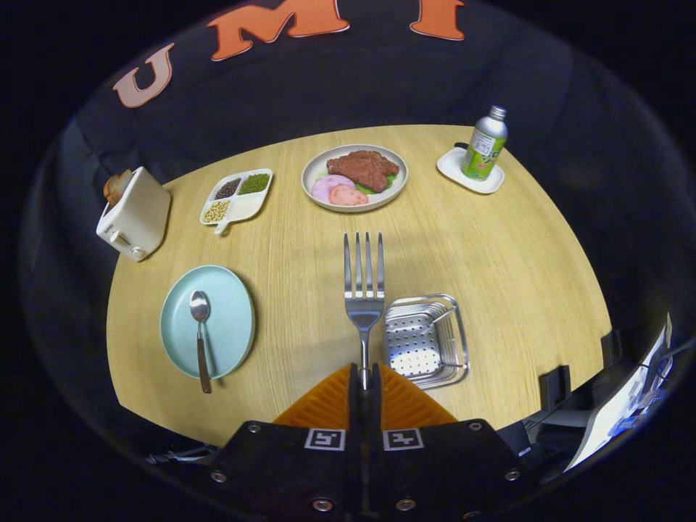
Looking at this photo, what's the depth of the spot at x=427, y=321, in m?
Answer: 0.29 m
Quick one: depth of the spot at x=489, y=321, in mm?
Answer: 288 mm
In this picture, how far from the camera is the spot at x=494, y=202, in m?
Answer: 0.39 m
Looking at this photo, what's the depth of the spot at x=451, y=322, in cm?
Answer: 27 cm
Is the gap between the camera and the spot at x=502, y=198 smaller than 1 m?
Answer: Yes
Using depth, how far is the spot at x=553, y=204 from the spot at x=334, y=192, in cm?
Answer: 49 cm
